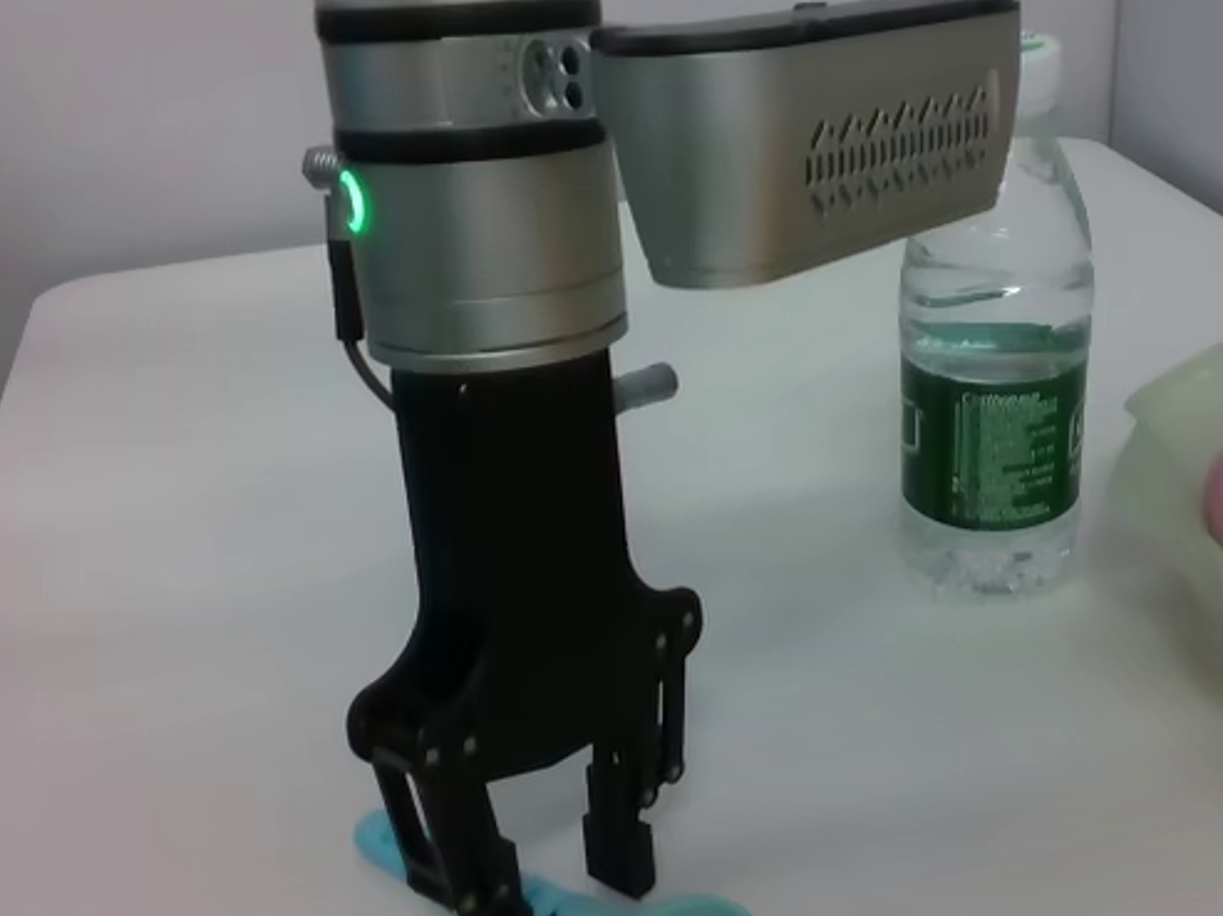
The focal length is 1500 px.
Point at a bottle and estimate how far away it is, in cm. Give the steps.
Pixel: (998, 284)
Edge pixels: (901, 315), (1090, 315)
Size in the image = 1090 - 901 = 189 px
True size ≈ 5.8 cm
Depth = focal length * true size / size in the image = 1500 * 5.8 / 189 = 46.0 cm
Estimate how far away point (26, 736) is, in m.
0.469
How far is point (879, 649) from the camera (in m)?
0.488
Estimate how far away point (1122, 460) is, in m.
0.491
